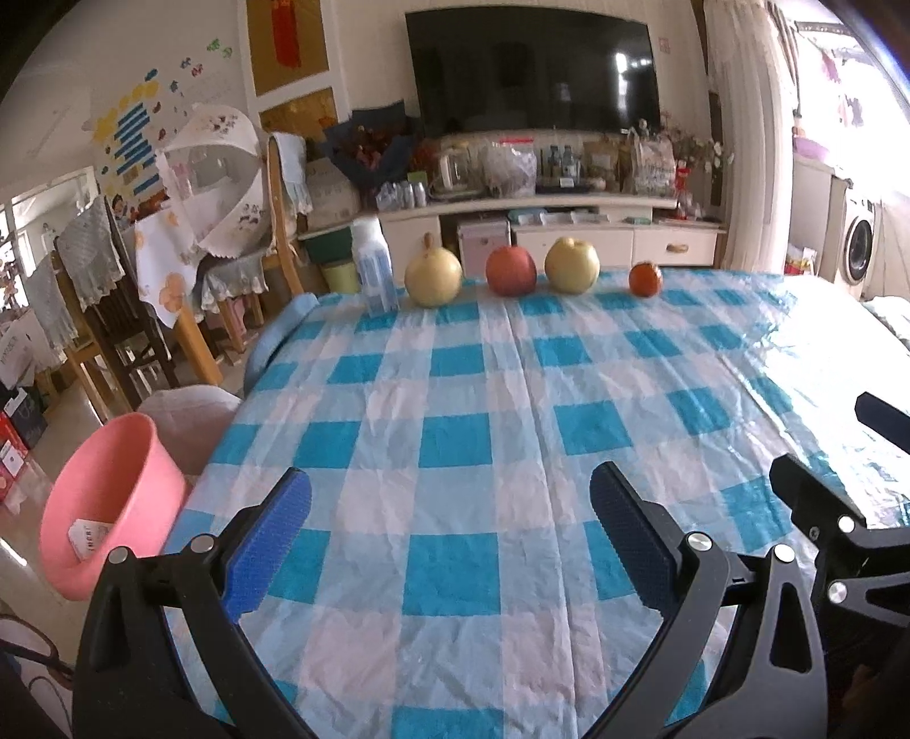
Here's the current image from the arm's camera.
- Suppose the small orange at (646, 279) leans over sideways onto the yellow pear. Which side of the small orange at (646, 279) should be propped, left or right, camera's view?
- Left
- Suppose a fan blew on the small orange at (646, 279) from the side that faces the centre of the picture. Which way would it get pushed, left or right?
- Right
